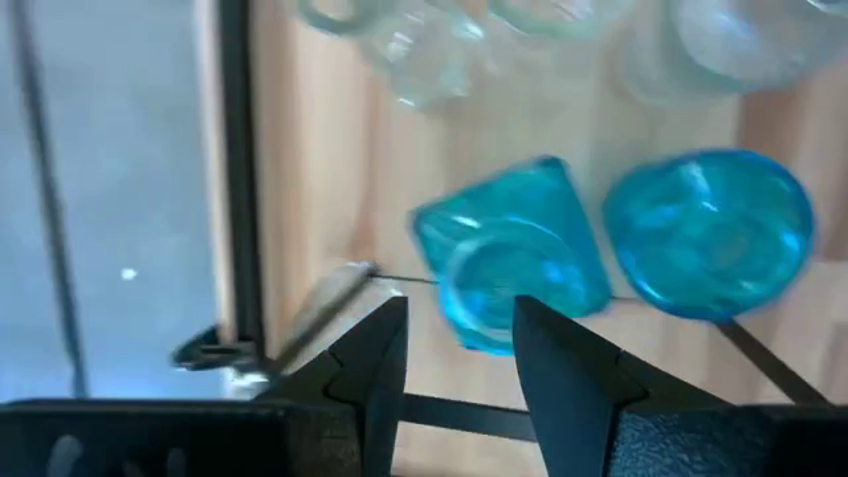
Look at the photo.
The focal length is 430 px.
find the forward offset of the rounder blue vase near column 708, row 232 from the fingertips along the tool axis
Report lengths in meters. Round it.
Approx. 0.05 meters.
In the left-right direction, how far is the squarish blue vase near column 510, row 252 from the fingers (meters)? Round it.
Around 0.02 meters right.
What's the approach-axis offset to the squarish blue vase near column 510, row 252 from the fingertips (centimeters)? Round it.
Close to 5 centimeters.
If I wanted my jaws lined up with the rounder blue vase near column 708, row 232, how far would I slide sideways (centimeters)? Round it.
Maybe 9 centimeters right.
